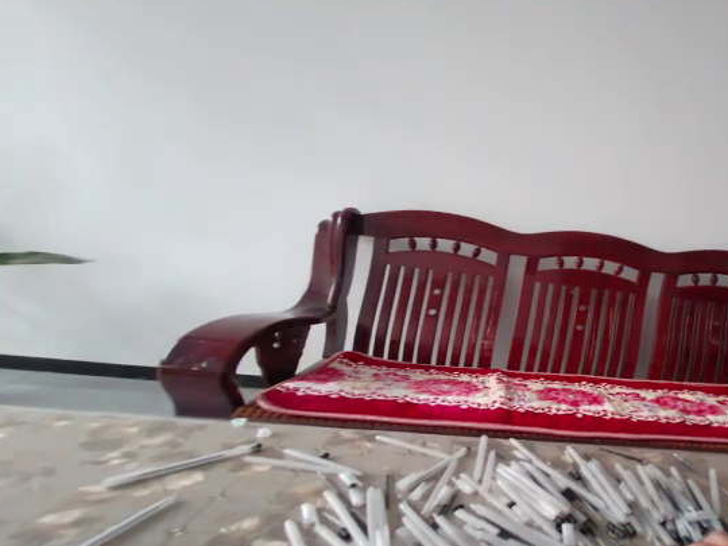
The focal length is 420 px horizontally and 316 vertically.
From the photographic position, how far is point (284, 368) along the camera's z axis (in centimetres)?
130.2

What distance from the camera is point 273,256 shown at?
175.5 centimetres

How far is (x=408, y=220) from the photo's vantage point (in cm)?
153.8

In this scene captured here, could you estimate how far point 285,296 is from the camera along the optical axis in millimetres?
1658

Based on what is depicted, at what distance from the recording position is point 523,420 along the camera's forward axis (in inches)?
33.70

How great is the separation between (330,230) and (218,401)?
727mm

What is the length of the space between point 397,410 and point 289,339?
469 millimetres

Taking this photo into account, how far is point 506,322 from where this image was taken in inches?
54.10

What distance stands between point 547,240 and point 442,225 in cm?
35.6

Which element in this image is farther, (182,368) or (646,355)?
(646,355)

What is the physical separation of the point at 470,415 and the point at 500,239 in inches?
31.78

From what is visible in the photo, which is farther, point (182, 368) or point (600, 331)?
point (600, 331)

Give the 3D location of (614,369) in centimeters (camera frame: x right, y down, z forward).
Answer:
(79.1, 42.1, 123.1)

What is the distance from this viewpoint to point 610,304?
1.27 meters

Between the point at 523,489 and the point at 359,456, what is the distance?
239 millimetres

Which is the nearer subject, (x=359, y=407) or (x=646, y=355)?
(x=359, y=407)

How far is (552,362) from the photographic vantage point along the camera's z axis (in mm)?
1314

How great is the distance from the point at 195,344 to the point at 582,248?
1088 mm

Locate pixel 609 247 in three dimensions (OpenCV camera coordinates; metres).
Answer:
(0.787, -0.147, 1.309)

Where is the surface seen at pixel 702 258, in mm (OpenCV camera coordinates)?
(1117, -107, 1204)

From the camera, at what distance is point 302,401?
3.464ft
